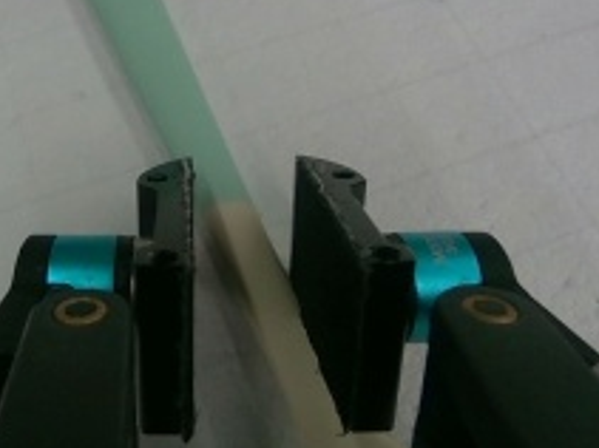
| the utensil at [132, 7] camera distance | 13.0 cm |
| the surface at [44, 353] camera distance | 5.8 cm |
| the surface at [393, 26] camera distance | 13.7 cm |
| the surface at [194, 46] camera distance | 12.9 cm |
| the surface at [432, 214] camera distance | 12.1 cm |
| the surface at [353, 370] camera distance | 7.6 cm |
